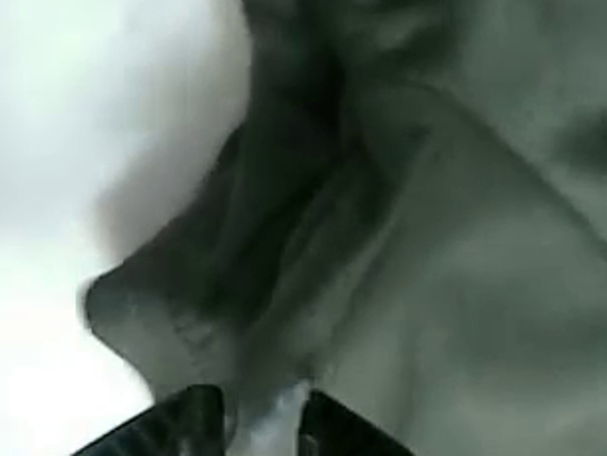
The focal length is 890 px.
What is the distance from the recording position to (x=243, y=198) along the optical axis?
0.145 metres

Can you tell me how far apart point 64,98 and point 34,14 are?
0.53 inches

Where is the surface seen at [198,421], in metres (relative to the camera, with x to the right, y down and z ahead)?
(-0.015, 0.027, 0.122)

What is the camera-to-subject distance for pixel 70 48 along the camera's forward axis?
0.475ft

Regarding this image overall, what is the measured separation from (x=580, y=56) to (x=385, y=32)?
32mm

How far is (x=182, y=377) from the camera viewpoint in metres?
0.145

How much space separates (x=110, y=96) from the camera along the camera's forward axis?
147 millimetres

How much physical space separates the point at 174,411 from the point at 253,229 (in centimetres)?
3.5

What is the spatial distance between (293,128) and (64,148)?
0.038 meters

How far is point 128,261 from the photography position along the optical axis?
0.503 ft

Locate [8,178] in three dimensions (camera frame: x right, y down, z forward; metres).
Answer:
(-0.049, -0.008, 0.150)

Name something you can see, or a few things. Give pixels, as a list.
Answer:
- black shirt [552,271]

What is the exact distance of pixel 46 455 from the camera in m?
0.164

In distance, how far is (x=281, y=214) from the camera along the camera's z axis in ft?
0.476

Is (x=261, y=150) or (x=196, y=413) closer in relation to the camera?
(x=196, y=413)

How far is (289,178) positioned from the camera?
5.72 inches

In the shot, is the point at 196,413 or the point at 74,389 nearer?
the point at 196,413
